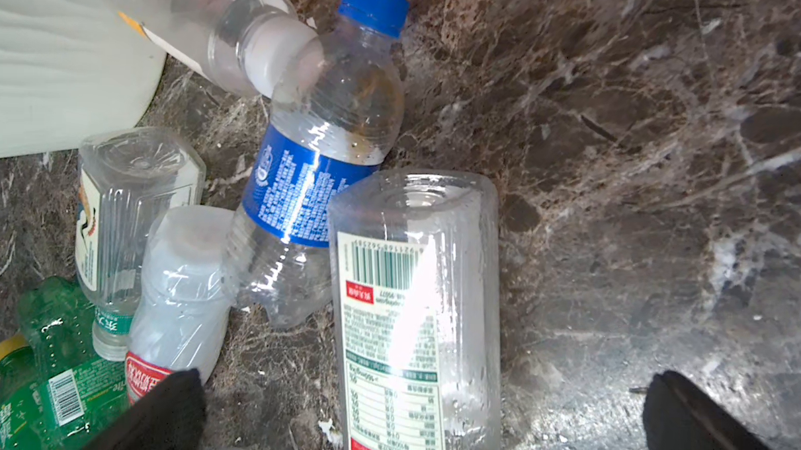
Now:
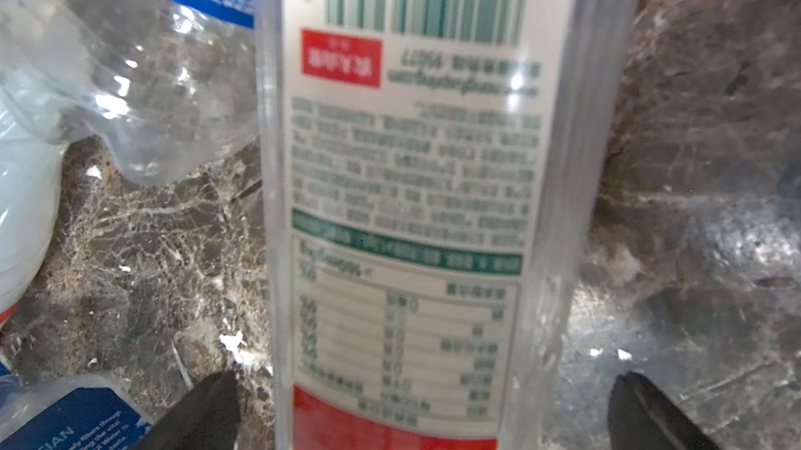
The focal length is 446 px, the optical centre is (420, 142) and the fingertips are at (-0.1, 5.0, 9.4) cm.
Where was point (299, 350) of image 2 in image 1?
[352, 418]
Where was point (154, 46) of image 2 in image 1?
[287, 262]
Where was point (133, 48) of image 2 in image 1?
[277, 265]
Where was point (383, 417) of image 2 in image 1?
out of view
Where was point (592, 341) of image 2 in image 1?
[543, 429]
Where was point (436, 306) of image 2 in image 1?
[404, 396]
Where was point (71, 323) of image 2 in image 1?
[226, 411]
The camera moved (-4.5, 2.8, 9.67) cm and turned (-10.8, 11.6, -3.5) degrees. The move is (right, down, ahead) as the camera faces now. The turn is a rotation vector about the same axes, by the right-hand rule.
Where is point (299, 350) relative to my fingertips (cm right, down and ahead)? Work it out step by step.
Match in image 1: (352, 418)
Lens distortion: small
With the camera's turn undone = (352, 418) rotated by (10.8, -11.6, 3.5) degrees = (252, 317)
Disparity in x = 252 − 299 = -47 px
Pixels from centre = 252 − 420 = -168 px
Depth = (focal length × move right − pixels from centre × move ahead) ÷ disparity = (446 × (-4.5) − (-168) × 9.67) ÷ (-47) = (-2007 − (-1624.56)) ÷ (-47) = -382.44 ÷ (-47) = 8.1 cm
Right of the camera ≈ -2.1 cm
Down from the camera ≈ 3.5 cm
Offset = (right, down, depth) − fingertips = (-2.1, 3.5, 8.1) − (-0.1, 5.0, 9.4) = (-2.0, -1.5, -1.3) cm
If I closed now, would that point be between the fingertips? maybe
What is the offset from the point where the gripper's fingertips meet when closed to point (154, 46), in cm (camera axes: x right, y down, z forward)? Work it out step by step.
Match in image 1: (287, 262)
Lens distortion: small, but non-square pixels can throw off triangulation
Estimated depth ≈ 9.6 cm
Right of the camera ≈ -5.7 cm
Down from the camera ≈ -1.9 cm
Offset = (right, down, depth) − fingertips = (-5.7, -1.9, 9.6) − (-0.1, 5.0, 9.4) = (-5.6, -6.9, 0.2) cm
If I closed now, would that point be between the fingertips? no
